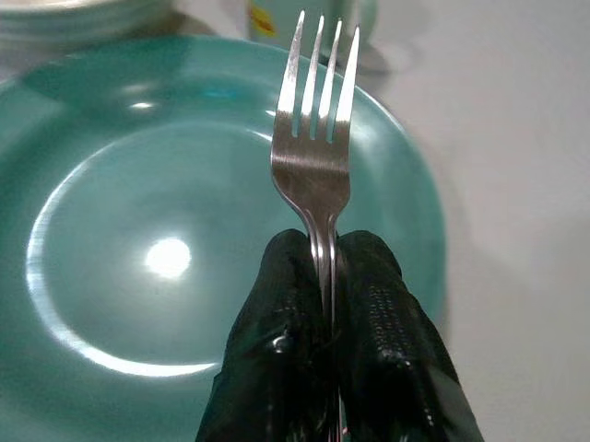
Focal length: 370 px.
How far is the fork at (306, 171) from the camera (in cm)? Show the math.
Physical span ~ 2.4 cm
Edge pixels: (271, 170), (349, 174)
Span in pixels = sqrt((349 - 271)**2 + (174 - 170)**2) = 78 px
Distance = focal length * physical span / span in pixels = 370 * 2.4 / 78 = 11.4 cm
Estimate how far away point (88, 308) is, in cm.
15.4
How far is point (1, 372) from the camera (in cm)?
13.6
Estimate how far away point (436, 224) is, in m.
0.176
